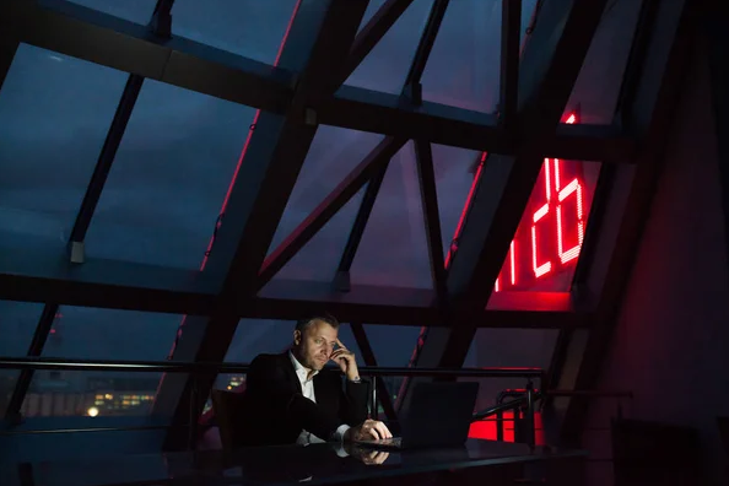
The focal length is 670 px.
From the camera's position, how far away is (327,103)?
18.3ft

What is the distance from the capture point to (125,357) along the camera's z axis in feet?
22.5

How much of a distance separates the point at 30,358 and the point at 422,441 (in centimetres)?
198

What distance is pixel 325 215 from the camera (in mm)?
6445

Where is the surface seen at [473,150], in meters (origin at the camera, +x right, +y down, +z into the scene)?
(1.17, -1.00, 7.22)

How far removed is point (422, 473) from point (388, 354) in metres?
6.48

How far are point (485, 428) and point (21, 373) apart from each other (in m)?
5.52

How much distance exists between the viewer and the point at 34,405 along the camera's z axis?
653 centimetres

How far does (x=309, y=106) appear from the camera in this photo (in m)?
5.50

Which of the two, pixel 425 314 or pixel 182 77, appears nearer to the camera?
pixel 182 77

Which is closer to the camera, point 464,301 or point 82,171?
point 82,171

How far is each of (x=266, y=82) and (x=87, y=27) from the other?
1374 mm

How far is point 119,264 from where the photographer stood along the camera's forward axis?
6.26 m

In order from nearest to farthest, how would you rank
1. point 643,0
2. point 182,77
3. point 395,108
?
point 182,77 → point 395,108 → point 643,0

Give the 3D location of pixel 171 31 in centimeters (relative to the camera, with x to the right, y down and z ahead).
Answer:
(-146, -160, 506)

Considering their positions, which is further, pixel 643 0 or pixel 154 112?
pixel 643 0

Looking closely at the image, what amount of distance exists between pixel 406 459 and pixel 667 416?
236 inches

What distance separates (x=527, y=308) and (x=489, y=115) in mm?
2513

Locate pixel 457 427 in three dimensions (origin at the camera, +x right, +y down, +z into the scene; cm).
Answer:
(33, 66, 239)

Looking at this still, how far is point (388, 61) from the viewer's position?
21.0ft

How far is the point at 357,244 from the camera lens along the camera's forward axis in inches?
292

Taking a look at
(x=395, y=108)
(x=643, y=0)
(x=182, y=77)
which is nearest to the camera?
(x=182, y=77)

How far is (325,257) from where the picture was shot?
24.1ft
